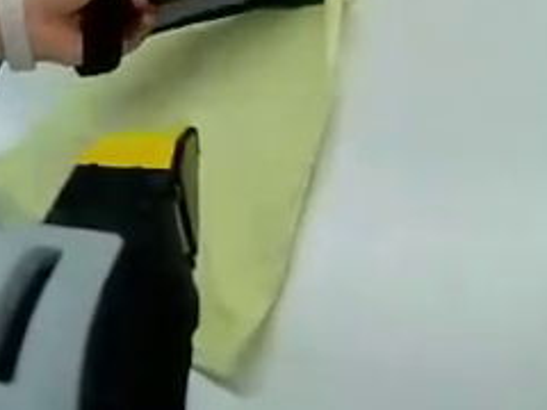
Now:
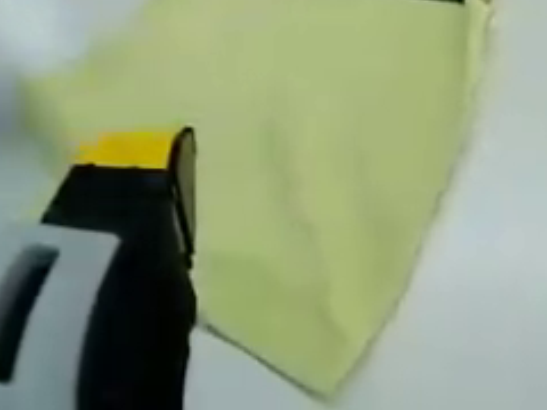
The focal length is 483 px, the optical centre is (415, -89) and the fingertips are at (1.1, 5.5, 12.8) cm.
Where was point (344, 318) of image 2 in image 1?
[234, 304]
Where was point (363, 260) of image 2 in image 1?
[247, 248]
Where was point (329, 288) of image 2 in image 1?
[221, 279]
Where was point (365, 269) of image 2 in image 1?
[249, 256]
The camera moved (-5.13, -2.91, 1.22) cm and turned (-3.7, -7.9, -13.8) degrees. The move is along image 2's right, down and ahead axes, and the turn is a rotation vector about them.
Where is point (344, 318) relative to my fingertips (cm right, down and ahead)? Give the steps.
Match in image 1: (234, 304)
Lens distortion: too large to triangulate
Estimated depth ≈ 12.3 cm
Right of the camera ≈ -2.5 cm
Down from the camera ≈ 14.3 cm
From the fingertips = (right, down, depth) - fingertips = (-2.5, 14.3, 12.3) - (1.1, 5.5, 12.8) = (-3.6, 8.8, -0.5) cm
Between the fingers? no
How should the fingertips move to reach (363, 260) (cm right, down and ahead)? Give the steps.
Match in image 1: (247, 248)
Lens distortion: too large to triangulate
Estimated depth ≈ 14.6 cm
Right of the camera ≈ -2.0 cm
Down from the camera ≈ 13.2 cm
From the fingertips = (right, down, depth) - fingertips = (-2.0, 13.2, 14.6) - (1.1, 5.5, 12.8) = (-3.1, 7.7, 1.8) cm
Between the fingers? no
